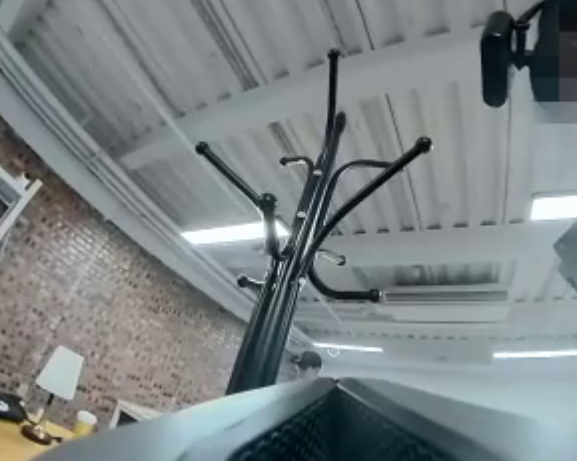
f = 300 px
Q1. If I'm looking through this camera, how far away is pixel <212, 104>? I need it in metres. Digits only.
A1. 2.24

Q2. If I'm looking through this camera, how far away is pixel <310, 124>? I need it in metres. Digits only.
A2. 2.13

Q3. If I'm looking through this camera, how far away is pixel <220, 280>? I need it in metres. Digits only.
A3. 3.98

Q4. If I'm looking through this camera, how far away is pixel <200, 392>? I need it in metres. Digits only.
A4. 3.88

Q5. If I'm looking through this camera, how far away is pixel <124, 330>? I need it in metres. Digits only.
A5. 3.11

Q6. If I'm looking through this camera, how far away is pixel <94, 280>? I need it in metres. Digits only.
A6. 2.89

